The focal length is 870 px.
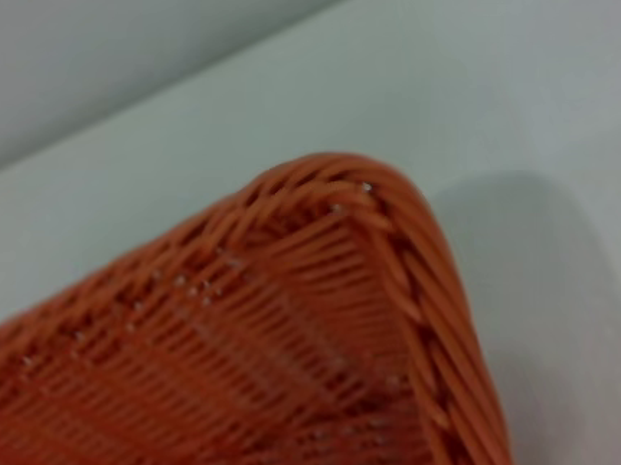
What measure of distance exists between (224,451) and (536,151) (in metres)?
0.16

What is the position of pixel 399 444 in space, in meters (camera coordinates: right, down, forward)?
(0.029, 0.069, 0.286)

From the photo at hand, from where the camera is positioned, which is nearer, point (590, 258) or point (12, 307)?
point (590, 258)

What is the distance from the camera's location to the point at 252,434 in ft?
1.03

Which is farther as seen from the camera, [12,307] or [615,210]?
[12,307]

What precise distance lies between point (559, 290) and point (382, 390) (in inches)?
2.63

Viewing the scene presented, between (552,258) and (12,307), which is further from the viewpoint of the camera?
(12,307)

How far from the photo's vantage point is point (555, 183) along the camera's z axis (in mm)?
298

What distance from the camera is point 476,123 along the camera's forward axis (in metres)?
0.32

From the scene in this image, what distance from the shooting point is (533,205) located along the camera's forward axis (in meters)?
0.30

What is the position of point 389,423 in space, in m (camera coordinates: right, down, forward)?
(0.026, 0.064, 0.291)

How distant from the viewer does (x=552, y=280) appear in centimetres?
28.4

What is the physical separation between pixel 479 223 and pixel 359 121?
0.234ft

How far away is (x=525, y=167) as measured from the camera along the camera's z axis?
1.005 ft

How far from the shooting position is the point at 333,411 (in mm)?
301

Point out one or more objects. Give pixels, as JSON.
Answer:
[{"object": "basket", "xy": [408, 311]}]

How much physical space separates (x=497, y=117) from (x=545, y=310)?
0.256 feet

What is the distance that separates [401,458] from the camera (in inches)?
11.18
